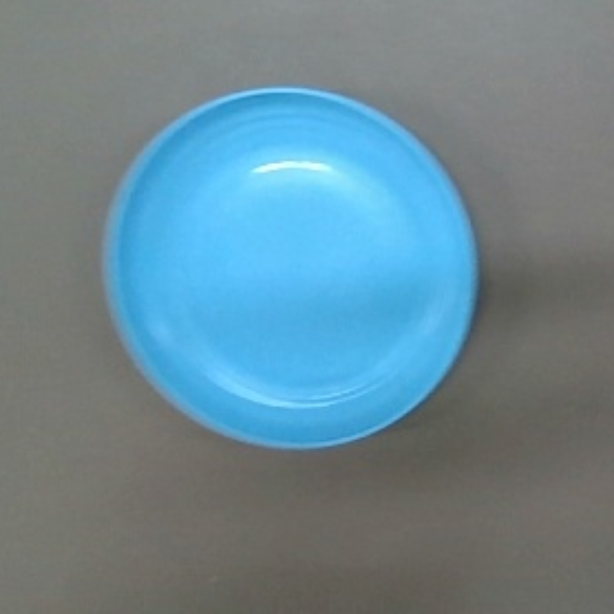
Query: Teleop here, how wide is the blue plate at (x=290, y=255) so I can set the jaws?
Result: about 20.0 cm
